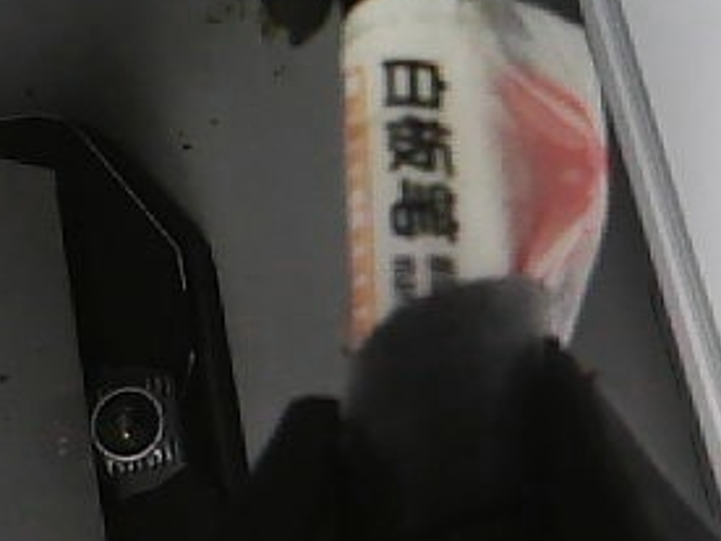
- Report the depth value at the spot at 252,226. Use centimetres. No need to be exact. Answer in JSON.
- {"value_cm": 106}
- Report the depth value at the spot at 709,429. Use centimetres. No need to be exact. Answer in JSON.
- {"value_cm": 42}
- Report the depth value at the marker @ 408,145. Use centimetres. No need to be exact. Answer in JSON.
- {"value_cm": 13}
